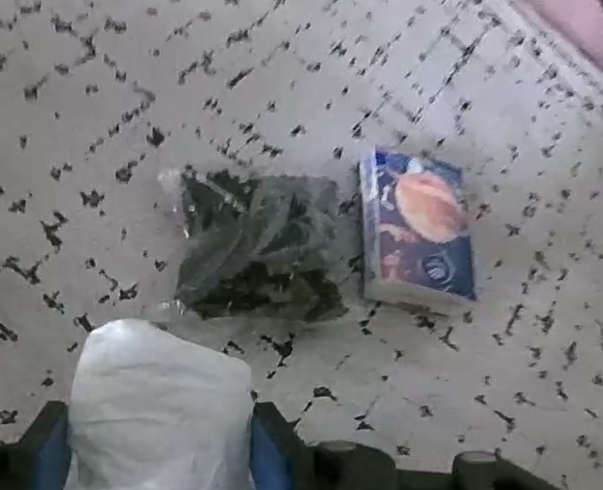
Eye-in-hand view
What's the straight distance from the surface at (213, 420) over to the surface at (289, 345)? 4.4 in
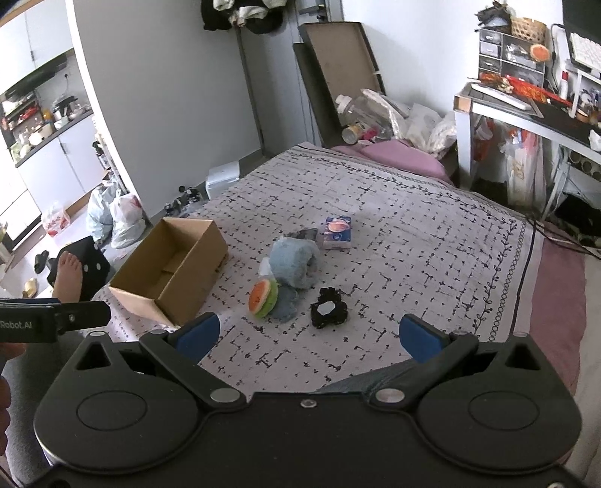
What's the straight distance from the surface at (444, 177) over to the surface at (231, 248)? 21.7 in
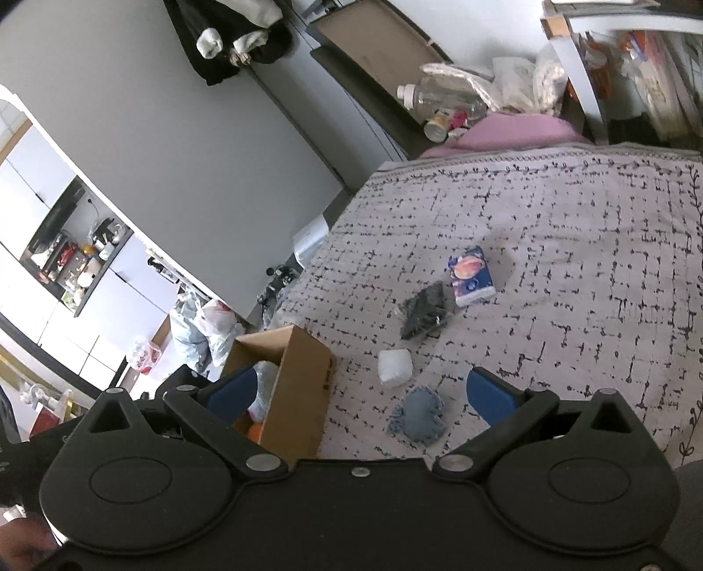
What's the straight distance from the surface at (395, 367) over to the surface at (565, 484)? 12.9 in
